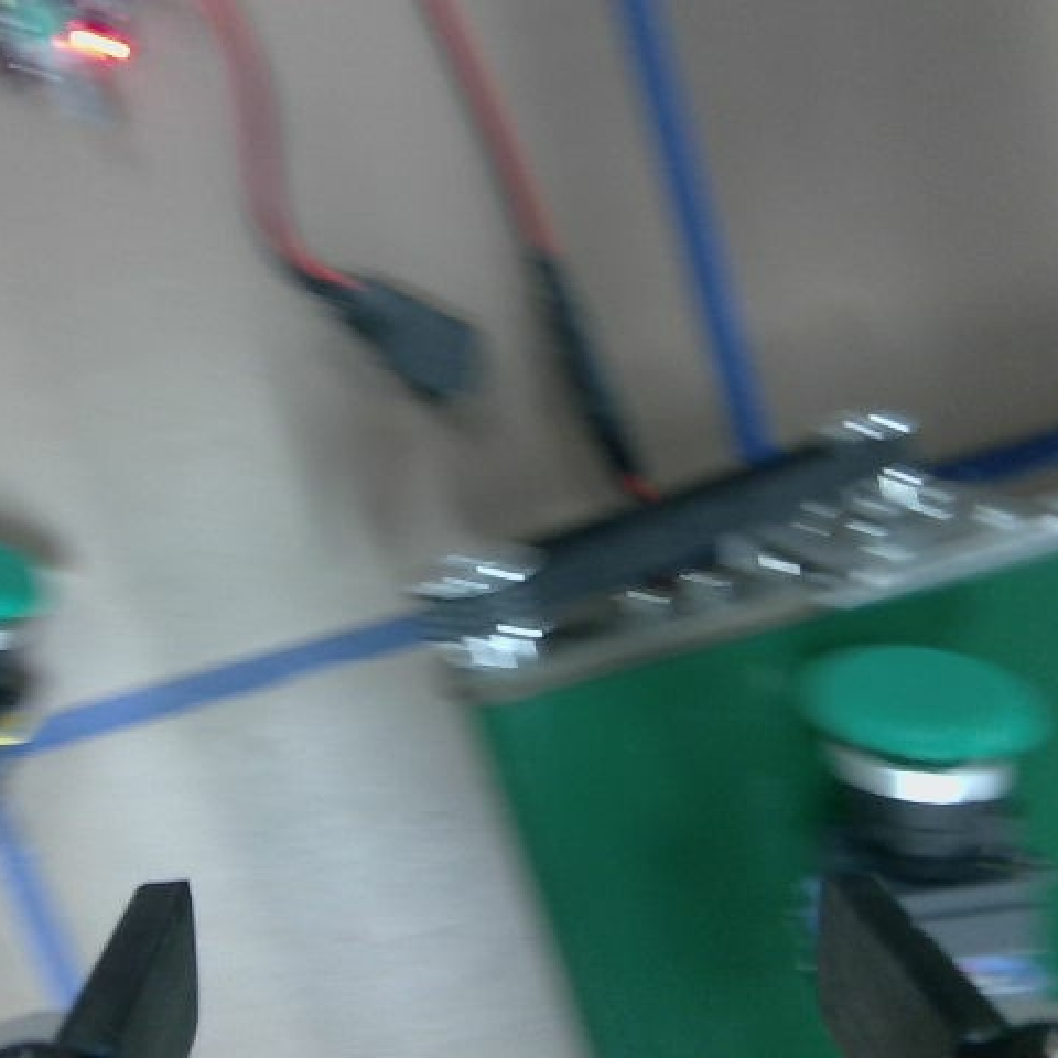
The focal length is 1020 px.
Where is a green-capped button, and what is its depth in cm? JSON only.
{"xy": [904, 704], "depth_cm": 21.1}
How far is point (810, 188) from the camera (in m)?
0.266
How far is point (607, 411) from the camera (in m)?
0.270
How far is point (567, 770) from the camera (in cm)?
21.9
